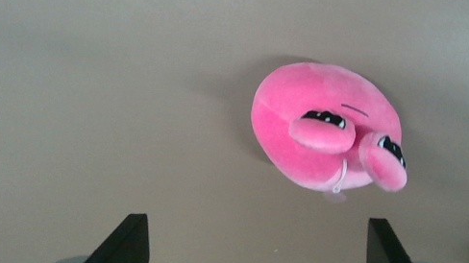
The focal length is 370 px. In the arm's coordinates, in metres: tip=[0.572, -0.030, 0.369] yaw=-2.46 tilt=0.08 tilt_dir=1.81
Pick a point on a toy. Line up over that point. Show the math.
Toy: at (327, 126)
Going straight down, the gripper lands at: (279, 123)
Offset right in the picture: about 0.046 m
Offset up in the picture: about 0.010 m
Picture right, in the arm's axes = (cos(yaw), sin(yaw)) = (cos(-2.46), sin(-2.46)) = (-0.777, -0.630)
Picture up, in the arm's axes = (-sin(yaw), cos(yaw)) = (0.630, -0.777)
Move = offset right * picture right + offset up * picture up = 0.046 * (-0.777, -0.630) + 0.010 * (0.630, -0.777) = (-0.029, -0.037) m
Goal = tip + move = (0.572, -0.030) + (-0.029, -0.037) = (0.543, -0.067) m
Distance to move = sqrt((-0.029)^2 + (-0.037)^2) = 0.047 m
Lined up before the move (within 0.02 m)? 0.047 >= 0.02, so no
